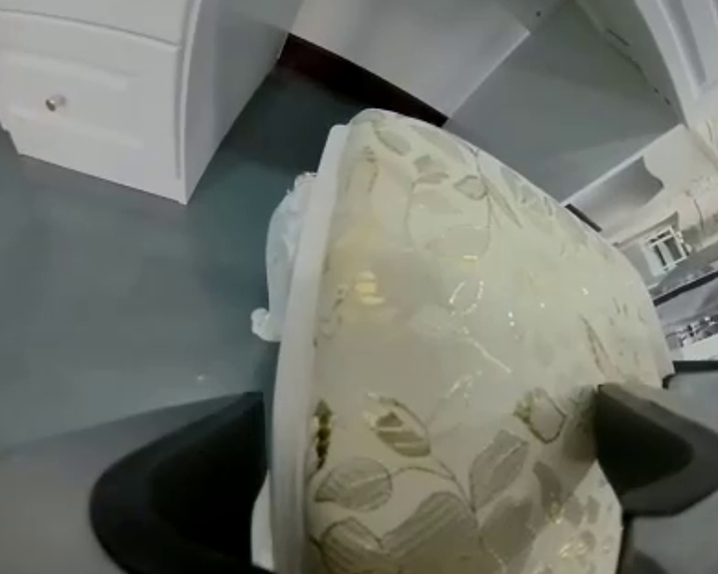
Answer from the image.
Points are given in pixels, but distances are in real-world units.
measured distance the spot at pixel 328,124 to the spot at pixel 556,91 = 58.1 centimetres
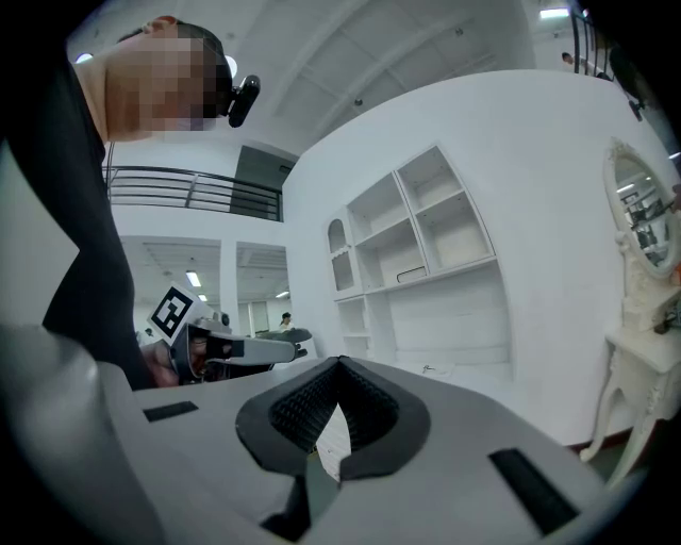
measured distance the spot at pixel 434,319 to the shelves at 426,246 = 48.6 centimetres
